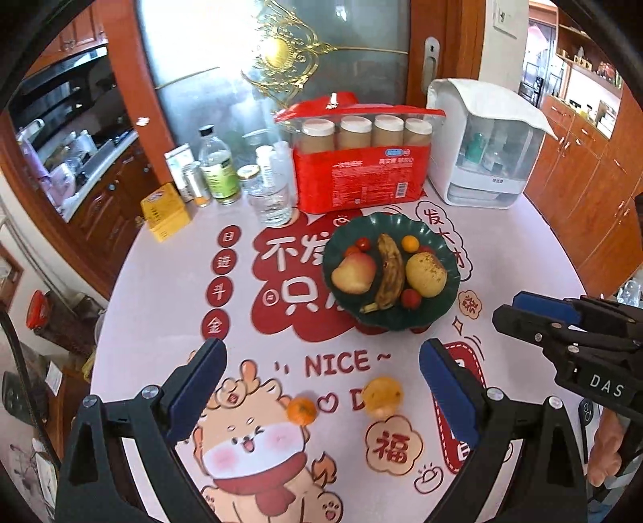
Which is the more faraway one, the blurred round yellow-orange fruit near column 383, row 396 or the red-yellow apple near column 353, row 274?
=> the red-yellow apple
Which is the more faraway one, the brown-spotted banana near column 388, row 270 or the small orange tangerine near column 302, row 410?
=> the brown-spotted banana
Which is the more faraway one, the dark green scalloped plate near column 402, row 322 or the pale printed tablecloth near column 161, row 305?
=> the pale printed tablecloth
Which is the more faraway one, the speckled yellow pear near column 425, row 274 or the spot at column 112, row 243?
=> the spot at column 112, row 243
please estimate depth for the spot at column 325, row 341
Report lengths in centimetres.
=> approx. 35.8 centimetres
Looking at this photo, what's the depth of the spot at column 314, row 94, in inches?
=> approx. 18.4 inches
